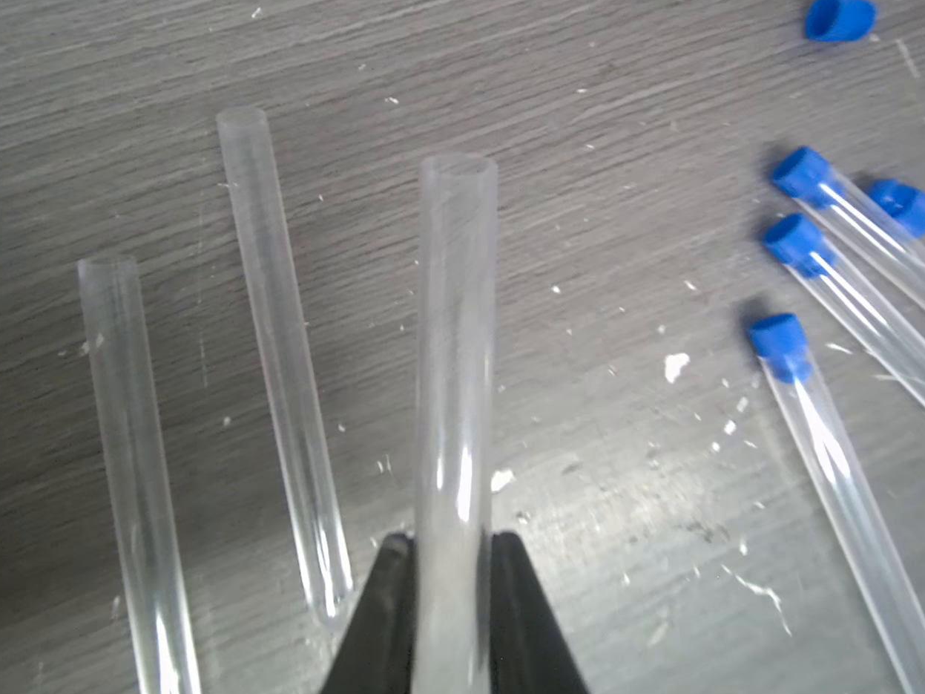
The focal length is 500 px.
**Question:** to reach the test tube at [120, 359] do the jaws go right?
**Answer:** No.

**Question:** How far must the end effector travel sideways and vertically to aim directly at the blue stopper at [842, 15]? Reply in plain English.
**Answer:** Pointing the fingers straight at the blue stopper at [842, 15] calls for a shift of 0.150 m to the right and 0.088 m up.

